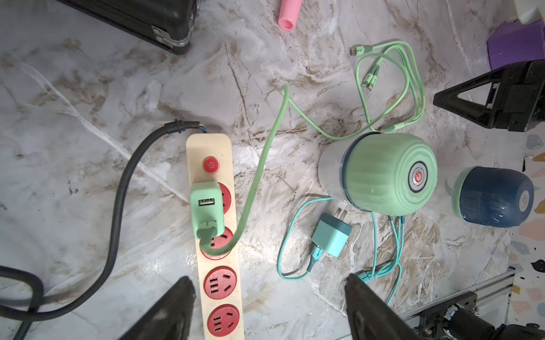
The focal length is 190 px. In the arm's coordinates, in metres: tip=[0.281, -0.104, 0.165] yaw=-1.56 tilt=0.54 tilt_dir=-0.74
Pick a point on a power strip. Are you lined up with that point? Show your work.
Power strip: pixel (219, 294)
Where the gripper would land: (226, 215)
Gap right in the image ≈ -0.009 m
Gap up in the image ≈ -0.085 m
Image right, in the arm's axes = (cos(yaw), sin(yaw)) = (cos(-1.56), sin(-1.56)) = (0.011, -1.000)
Image up, in the arm's axes = (-sin(yaw), cos(yaw)) = (1.000, 0.011)
Move = gap right × image right + gap up × image up = -0.009 × (0.011, -1.000) + (-0.085) × (1.000, 0.011) = (-0.085, 0.008) m
Target = tip + move = (0.281, -0.104) + (-0.085, 0.008) = (0.196, -0.096) m
Distance to move = √((-0.085)² + 0.008²) = 0.085 m
Lined up (within 0.02 m)? 0.085 ≥ 0.02, so no
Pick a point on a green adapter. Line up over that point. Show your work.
Green adapter: pixel (207, 212)
Where the gripper would land: (226, 215)
Gap right in the image ≈ -0.023 m
Gap up in the image ≈ 0.017 m
Image right, in the arm's axes = (cos(yaw), sin(yaw)) = (cos(-1.56), sin(-1.56)) = (0.011, -1.000)
Image up, in the arm's axes = (-sin(yaw), cos(yaw)) = (1.000, 0.011)
Move = gap right × image right + gap up × image up = -0.023 × (0.011, -1.000) + 0.017 × (1.000, 0.011) = (0.017, 0.023) m
Target = tip + move = (0.281, -0.104) + (0.017, 0.023) = (0.298, -0.081) m
Distance to move = √(0.017² + 0.023²) = 0.029 m
Lined up to begin with (within 0.02 m)? 0.029 ≥ 0.02, so no
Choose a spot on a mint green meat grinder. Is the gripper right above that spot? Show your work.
Mint green meat grinder: pixel (383, 173)
Where the gripper would land: (226, 215)
Gap right in the image ≈ 0.136 m
Gap up in the image ≈ 0.045 m
Image right, in the arm's axes = (cos(yaw), sin(yaw)) = (cos(-1.56), sin(-1.56)) = (0.011, -1.000)
Image up, in the arm's axes = (-sin(yaw), cos(yaw)) = (1.000, 0.011)
Move = gap right × image right + gap up × image up = 0.136 × (0.011, -1.000) + 0.045 × (1.000, 0.011) = (0.046, -0.136) m
Target = tip + move = (0.281, -0.104) + (0.046, -0.136) = (0.327, -0.240) m
Distance to move = √(0.046² + (-0.136)²) = 0.144 m
Lined up (within 0.02 m)? 0.144 ≥ 0.02, so no
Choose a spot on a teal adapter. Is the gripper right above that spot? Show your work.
Teal adapter: pixel (332, 235)
Where the gripper would land: (226, 215)
Gap right in the image ≈ 0.138 m
Gap up in the image ≈ -0.037 m
Image right, in the arm's axes = (cos(yaw), sin(yaw)) = (cos(-1.56), sin(-1.56)) = (0.011, -1.000)
Image up, in the arm's axes = (-sin(yaw), cos(yaw)) = (1.000, 0.011)
Move = gap right × image right + gap up × image up = 0.138 × (0.011, -1.000) + (-0.037) × (1.000, 0.011) = (-0.035, -0.138) m
Target = tip + move = (0.281, -0.104) + (-0.035, -0.138) = (0.246, -0.242) m
Distance to move = √((-0.035)² + (-0.138)²) = 0.142 m
Lined up (within 0.02 m)? 0.142 ≥ 0.02, so no
